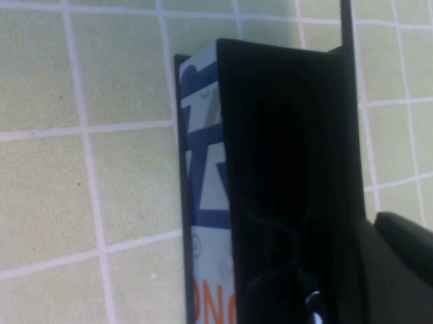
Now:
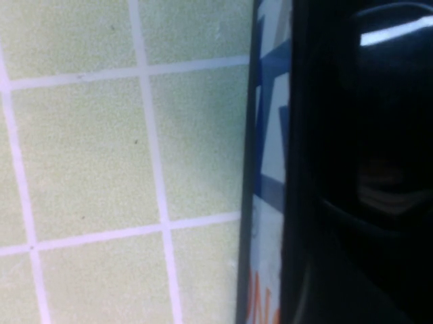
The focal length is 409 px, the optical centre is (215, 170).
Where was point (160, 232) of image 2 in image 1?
[98, 256]
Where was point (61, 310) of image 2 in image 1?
out of view
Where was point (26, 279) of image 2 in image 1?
out of view
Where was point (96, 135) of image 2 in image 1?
[46, 179]
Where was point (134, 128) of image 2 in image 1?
[77, 173]
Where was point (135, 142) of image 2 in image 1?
[78, 184]
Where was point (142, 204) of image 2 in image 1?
[83, 234]
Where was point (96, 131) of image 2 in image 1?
[46, 176]
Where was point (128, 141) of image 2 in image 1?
[73, 183]
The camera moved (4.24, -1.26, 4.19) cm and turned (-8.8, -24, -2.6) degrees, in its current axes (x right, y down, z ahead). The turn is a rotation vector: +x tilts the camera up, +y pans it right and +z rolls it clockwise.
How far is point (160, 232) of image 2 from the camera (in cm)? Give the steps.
Same point in image 1: (98, 256)
Lens distortion: small
Without the rotation = (98, 256) rotated by (8.8, 24, 2.6) degrees = (271, 188)
Disparity in x = 271 - 160 = 111 px
Pixels from centre = 271 - 215 = 56 px
Depth = (focal length * move right - pixels from centre * move ahead) / disparity = (409 * 4.24 - 56 * 4.19) / 111 = (1734.16 - 234.64) / 111 = 1499.52 / 111 = 13.5 cm
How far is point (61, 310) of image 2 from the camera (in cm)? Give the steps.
Same point in image 1: out of view, so can't triangulate
Estimated depth ≈ 13.3 cm
